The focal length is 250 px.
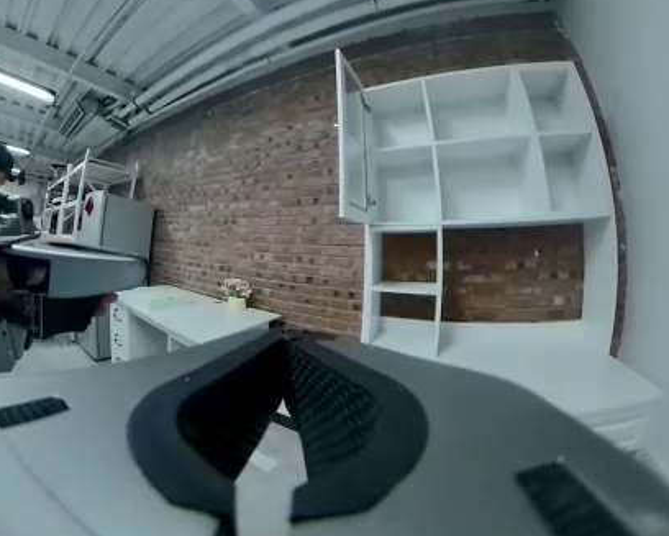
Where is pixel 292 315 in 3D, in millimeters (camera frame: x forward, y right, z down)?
(1530, -249, 296)

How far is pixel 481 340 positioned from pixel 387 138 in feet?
3.543

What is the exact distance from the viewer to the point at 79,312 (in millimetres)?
145

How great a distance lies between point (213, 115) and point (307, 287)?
1698mm

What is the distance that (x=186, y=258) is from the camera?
1856 millimetres

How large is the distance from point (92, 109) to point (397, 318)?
3.824m

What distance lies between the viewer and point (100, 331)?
1.575m

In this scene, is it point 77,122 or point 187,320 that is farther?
point 77,122

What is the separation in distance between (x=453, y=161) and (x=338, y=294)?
912 mm

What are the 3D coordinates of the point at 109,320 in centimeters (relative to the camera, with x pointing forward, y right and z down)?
(163.3, -187.7, 57.3)

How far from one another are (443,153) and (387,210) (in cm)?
38.2

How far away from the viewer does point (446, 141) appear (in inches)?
34.98

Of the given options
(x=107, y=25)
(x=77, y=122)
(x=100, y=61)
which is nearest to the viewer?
(x=107, y=25)

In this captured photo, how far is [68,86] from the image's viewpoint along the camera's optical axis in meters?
1.321

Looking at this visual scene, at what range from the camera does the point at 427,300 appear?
126.3 cm

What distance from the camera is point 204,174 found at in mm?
1759

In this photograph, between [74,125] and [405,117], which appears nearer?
[405,117]

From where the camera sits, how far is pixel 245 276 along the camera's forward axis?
164.2cm

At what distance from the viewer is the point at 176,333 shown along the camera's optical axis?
3.334 ft

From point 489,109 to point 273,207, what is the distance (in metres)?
1.372

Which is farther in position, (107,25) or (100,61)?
(100,61)

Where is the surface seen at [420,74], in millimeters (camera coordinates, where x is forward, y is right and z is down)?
(1149, 557, -1074)

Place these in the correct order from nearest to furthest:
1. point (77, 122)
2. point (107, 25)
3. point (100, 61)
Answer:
1. point (107, 25)
2. point (100, 61)
3. point (77, 122)
